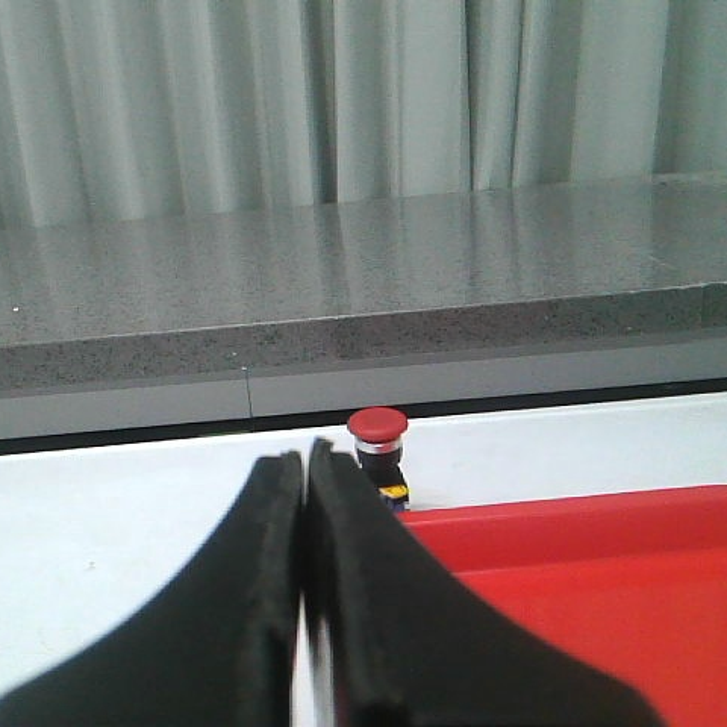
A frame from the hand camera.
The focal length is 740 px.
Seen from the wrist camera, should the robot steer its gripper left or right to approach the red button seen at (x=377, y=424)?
right
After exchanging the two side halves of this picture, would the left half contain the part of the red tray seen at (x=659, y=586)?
yes
